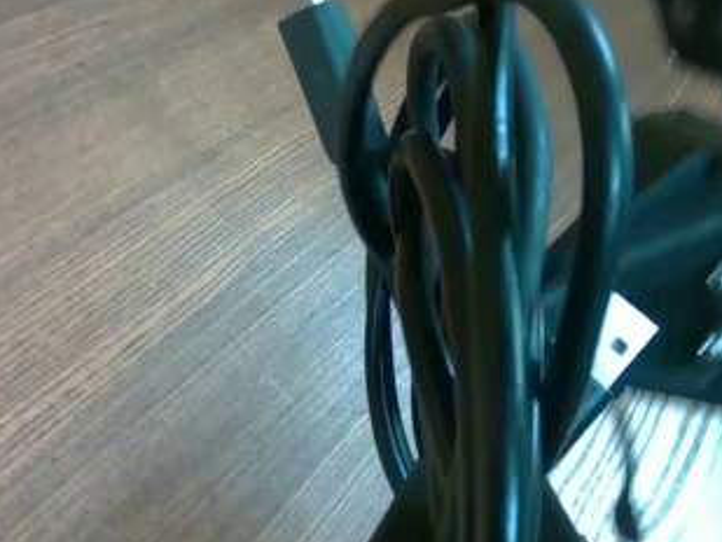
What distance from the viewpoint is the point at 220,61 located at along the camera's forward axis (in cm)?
39.8

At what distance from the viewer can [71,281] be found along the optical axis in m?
0.320

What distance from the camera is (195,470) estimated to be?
12.22 inches

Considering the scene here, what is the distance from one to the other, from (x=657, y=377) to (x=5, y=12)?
32.0cm

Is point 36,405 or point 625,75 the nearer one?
point 36,405

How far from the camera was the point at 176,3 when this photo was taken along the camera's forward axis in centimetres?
40.2

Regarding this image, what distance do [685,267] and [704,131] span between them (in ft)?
0.153

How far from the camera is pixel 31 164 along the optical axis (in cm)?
33.2

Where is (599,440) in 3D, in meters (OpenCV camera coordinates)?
(0.131, 0.093, 0.406)

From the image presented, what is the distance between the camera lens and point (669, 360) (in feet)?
0.609

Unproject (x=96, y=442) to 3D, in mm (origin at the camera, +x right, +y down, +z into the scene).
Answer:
(-94, 62, 300)

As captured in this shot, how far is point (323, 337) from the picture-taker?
0.358m

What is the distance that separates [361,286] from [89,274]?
4.76 inches

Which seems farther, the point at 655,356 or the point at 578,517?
the point at 578,517

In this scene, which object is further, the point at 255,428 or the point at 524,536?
the point at 255,428

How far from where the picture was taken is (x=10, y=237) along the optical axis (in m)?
0.316

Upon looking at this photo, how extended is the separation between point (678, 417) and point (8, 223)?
36.7 cm

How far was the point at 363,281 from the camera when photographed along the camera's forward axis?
0.380 m

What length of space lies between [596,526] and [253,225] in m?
0.230

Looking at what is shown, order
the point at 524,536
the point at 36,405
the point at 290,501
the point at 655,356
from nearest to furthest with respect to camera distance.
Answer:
1. the point at 524,536
2. the point at 655,356
3. the point at 36,405
4. the point at 290,501

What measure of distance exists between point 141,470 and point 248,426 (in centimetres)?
4.4

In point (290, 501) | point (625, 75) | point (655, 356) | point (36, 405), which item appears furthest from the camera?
point (625, 75)

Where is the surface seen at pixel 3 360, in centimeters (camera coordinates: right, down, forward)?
(-12.6, 3.2, 29.8)
